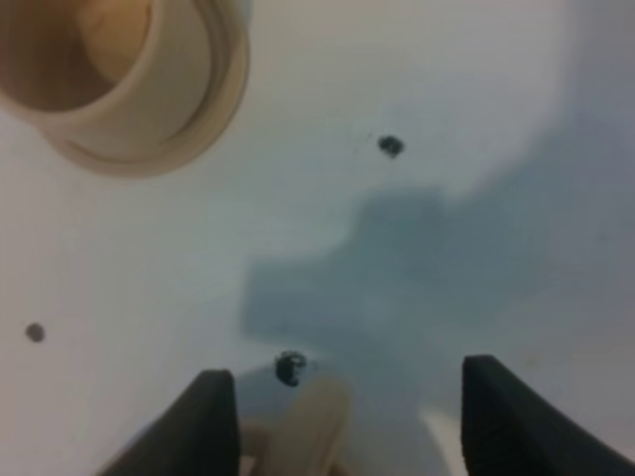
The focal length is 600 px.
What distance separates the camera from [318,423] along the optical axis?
0.566ft

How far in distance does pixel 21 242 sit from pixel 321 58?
114 millimetres

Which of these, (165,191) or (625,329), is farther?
(165,191)

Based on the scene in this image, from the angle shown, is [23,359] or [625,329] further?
[23,359]

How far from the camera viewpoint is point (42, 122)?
0.15 metres

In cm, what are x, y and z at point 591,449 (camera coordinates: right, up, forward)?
(3.7, -2.8, 8.2)

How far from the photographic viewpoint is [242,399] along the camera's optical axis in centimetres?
17.9

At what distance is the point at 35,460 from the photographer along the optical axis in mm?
188

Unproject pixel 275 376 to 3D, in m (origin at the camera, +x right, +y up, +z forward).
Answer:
(-0.012, -0.040, 0.178)

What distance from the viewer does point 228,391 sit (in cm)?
11.1

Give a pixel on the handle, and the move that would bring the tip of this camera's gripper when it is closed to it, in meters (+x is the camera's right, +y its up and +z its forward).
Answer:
(313,417), offset (-0.005, -0.021, 0.054)

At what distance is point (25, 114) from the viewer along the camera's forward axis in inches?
6.03

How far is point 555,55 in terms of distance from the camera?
6.78 inches

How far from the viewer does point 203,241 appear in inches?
7.32

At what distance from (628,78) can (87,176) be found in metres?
0.17

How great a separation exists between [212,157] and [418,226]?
6.7 cm

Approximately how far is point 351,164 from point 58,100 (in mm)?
86
